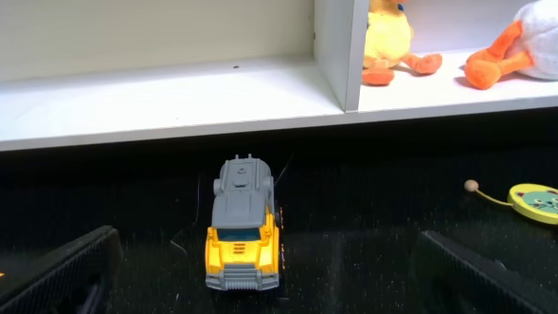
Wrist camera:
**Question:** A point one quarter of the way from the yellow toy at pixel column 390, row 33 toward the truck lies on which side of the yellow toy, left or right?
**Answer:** left

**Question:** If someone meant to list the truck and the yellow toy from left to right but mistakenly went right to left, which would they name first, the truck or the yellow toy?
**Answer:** the yellow toy

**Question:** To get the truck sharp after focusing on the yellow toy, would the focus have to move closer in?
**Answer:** yes

